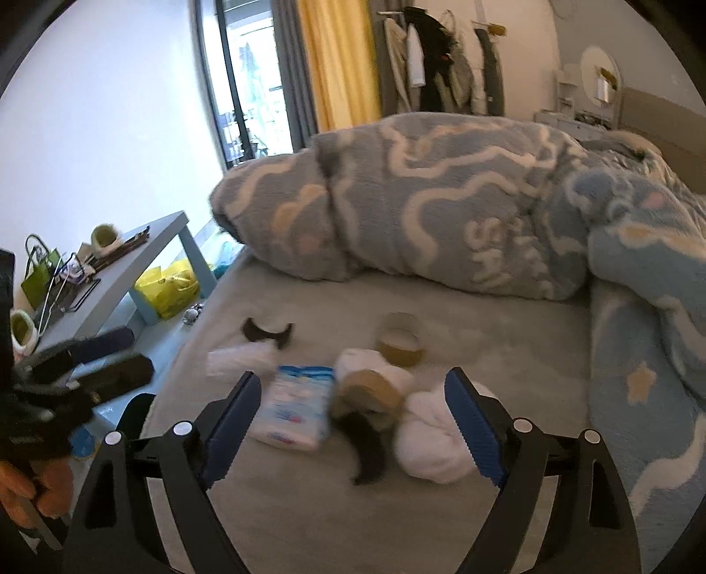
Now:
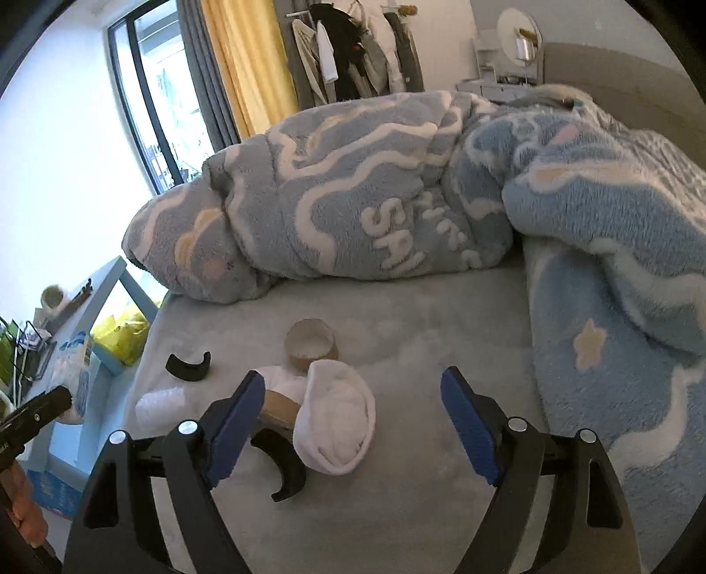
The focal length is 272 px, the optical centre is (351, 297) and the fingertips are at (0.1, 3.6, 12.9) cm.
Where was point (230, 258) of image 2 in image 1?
[327, 236]
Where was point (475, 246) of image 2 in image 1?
[552, 278]
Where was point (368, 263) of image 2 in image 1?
[461, 273]
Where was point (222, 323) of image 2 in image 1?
[305, 298]
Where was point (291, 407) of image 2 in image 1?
[390, 390]
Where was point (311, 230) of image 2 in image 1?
[417, 229]
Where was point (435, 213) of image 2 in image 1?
[524, 240]
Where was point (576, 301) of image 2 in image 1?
[634, 344]
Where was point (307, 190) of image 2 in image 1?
[417, 191]
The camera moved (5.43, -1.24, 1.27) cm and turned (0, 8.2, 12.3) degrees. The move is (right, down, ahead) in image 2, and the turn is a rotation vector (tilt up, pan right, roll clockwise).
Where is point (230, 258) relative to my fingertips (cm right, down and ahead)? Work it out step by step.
In image 1: (327, 236)
Lens distortion: too large to triangulate
Estimated depth ≈ 28.5 cm
Right of the camera ≈ -13.9 cm
Down from the camera ≈ -4.5 cm
From the fingertips = (right, down, depth) - fingertips = (-13.9, -4.5, 28.5) - (0.1, 3.6, 12.9) = (-14.0, -8.1, 15.6) cm
Between the fingers? no
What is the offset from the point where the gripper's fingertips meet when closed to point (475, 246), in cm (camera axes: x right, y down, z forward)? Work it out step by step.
In image 1: (552, 278)
Lens distortion: too large to triangulate
Estimated depth ≈ 28.3 cm
Right of the camera ≈ 14.1 cm
Down from the camera ≈ -5.8 cm
From the fingertips = (right, down, depth) - fingertips = (14.1, -5.8, 28.3) - (0.1, 3.6, 12.9) = (14.0, -9.4, 15.4) cm
Between the fingers? no
